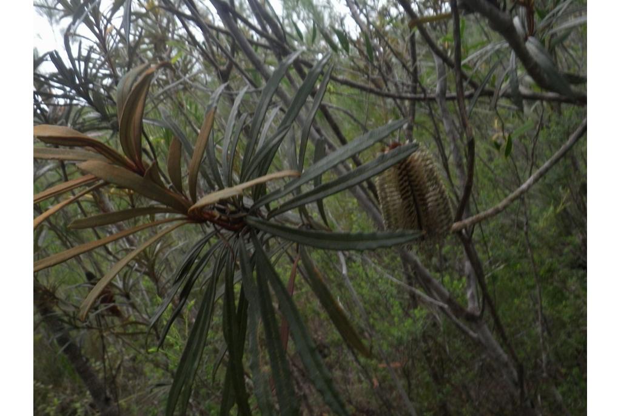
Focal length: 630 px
> The banksia seed cone width? Roughly is fine.
7 centimeters, roughly.
> How long is the long strap-shaped leaf near (270, 334) in reality? Roughly is fine.
It's about 17 centimeters long.
> Quick one: depth of the banksia seed cone? Roughly is fine.
65 centimeters from the camera.
> Let me know whether the narrow green leaf near (298, 332) exceeds 3 centimeters in width.
no
> Please estimate the real-world length of the narrow green leaf near (298, 332), taking its longest visible dimension. Roughly is fine.
18 centimeters or so.
> Can you estimate how long the banksia seed cone is? Roughly is fine.
11 centimeters or so.
> How do the long strap-shaped leaf near (270, 334) and the branch near (524, 184) compare, which is closer to the camera?
The long strap-shaped leaf is closer to the camera.
